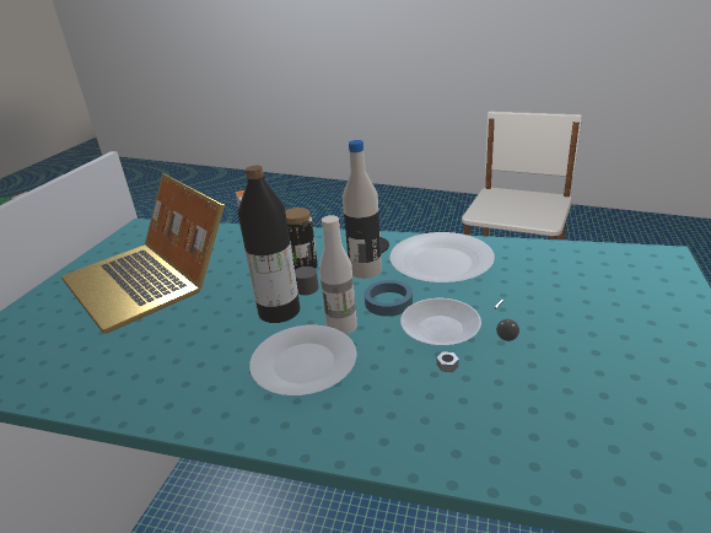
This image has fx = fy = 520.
Estimate the true distance between the plate at <441, 321> and the nut at <447, 361>. Give it in meters.
Answer: 0.114 m
Is the cylinder at <306, 280> nearer to the point the photo was taken from than the nut at <447, 361>? Reply YES or NO.
Answer: NO
Of the plate at <441, 321> and the surface at <578, 452>, which lies nearer to the camera?
Answer: The surface at <578, 452>
How far back from the lens is the surface at <129, 221> in meters?
Answer: 1.556 m
Depth estimate for the surface at <387, 245>, please. Give it in meters.
Answer: 1.293 m
Ranking the surface at <150, 470> and the surface at <450, 280> by distance from the camera, which comes out farther?
Answer: The surface at <150, 470>
Let me know the depth of the surface at <224, 485>. Give it in meters.
Answer: 1.794 m
